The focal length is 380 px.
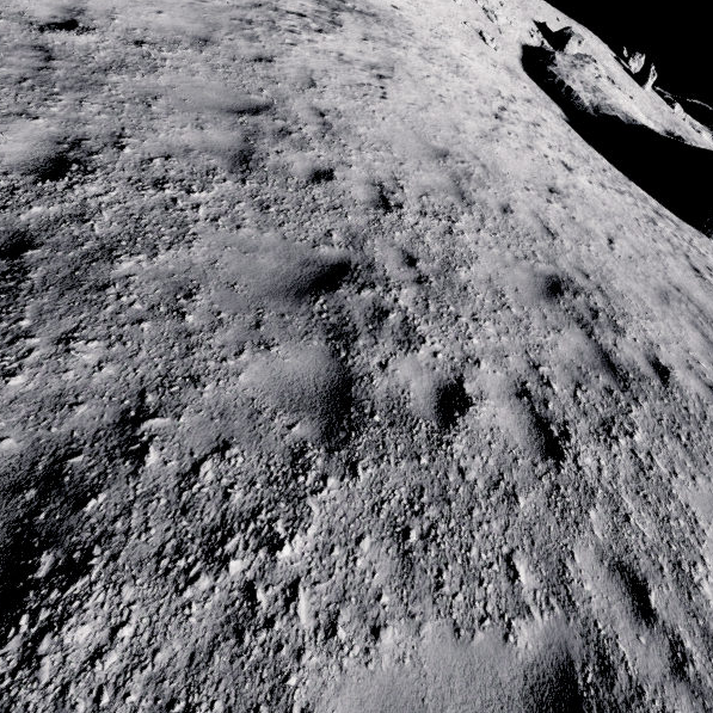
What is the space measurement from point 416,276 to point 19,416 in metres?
4.11

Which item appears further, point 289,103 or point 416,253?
point 289,103

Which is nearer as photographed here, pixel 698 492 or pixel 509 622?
pixel 509 622

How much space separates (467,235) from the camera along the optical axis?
6387mm

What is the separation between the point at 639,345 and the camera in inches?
236

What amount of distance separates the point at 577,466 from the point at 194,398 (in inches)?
138

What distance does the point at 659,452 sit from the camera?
4.31 metres

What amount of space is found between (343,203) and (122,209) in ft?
9.26

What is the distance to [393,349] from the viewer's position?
12.7 ft

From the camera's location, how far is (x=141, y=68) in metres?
6.08

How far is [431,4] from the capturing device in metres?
23.9

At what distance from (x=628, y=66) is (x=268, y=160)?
95.1m

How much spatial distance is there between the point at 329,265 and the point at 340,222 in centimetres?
107

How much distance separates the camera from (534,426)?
3.82m

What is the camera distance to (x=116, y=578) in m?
1.99

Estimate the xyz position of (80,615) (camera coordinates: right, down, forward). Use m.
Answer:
(-1.35, 1.27, 1.85)

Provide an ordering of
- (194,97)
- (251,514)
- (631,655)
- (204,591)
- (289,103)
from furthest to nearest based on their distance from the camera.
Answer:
1. (289,103)
2. (194,97)
3. (631,655)
4. (251,514)
5. (204,591)

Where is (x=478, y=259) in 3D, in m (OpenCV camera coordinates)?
(1.89, -1.50, 5.96)

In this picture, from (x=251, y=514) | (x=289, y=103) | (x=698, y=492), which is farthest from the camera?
(x=289, y=103)

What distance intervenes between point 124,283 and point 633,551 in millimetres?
4948

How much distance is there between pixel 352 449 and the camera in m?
2.96

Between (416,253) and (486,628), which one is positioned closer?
(486,628)

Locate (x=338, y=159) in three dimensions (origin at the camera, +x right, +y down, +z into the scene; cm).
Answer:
(-30, -326, 636)
